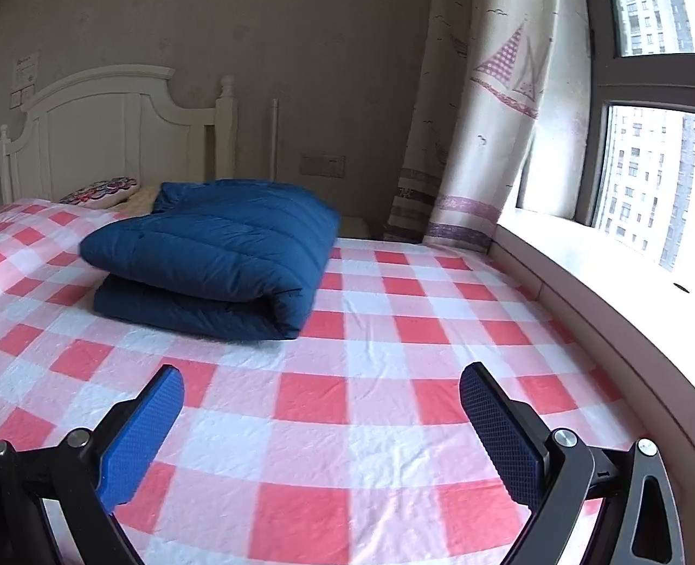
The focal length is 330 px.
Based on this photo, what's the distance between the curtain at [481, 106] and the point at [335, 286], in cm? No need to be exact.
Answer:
41 centimeters
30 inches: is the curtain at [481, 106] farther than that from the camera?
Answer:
No
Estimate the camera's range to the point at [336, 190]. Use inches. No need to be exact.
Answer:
51 inches
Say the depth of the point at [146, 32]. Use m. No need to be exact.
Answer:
0.96 meters
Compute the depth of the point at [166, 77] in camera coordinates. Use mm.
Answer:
1042 millimeters
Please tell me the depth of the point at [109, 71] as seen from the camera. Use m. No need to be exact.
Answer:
1.01 meters
